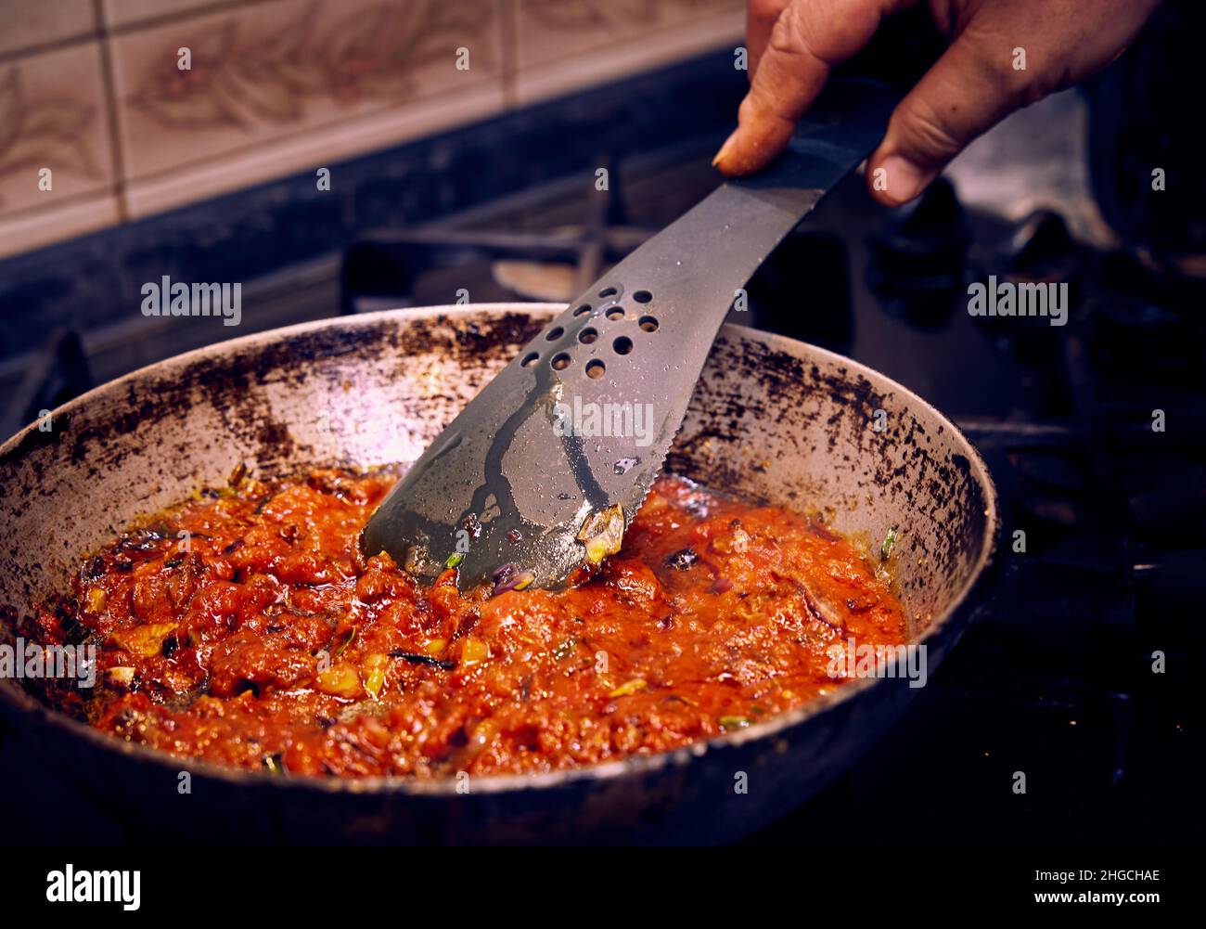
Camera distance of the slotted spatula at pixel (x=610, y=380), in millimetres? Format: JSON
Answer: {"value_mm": 420}
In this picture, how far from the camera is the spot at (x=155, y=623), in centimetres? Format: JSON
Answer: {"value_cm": 40.8}
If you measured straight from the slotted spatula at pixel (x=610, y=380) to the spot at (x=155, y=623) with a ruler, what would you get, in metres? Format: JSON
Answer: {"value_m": 0.128}
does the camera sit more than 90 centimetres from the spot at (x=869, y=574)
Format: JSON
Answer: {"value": false}
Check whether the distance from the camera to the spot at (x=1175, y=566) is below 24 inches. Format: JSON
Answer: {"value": true}
